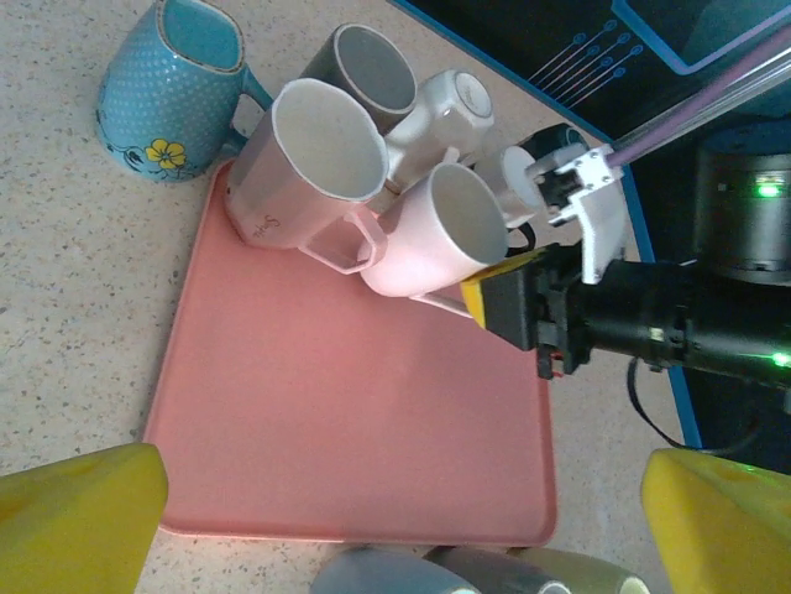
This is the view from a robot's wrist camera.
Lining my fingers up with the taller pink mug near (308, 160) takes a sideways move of 6cm to the left.
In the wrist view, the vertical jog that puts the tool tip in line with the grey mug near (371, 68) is 6cm up.
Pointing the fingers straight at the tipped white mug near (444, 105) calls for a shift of 3cm to the right and 3cm up.
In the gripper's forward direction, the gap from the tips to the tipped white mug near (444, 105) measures 36cm.
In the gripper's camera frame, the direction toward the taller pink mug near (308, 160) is up.
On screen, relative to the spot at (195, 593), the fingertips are higher.
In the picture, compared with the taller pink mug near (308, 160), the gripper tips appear lower.
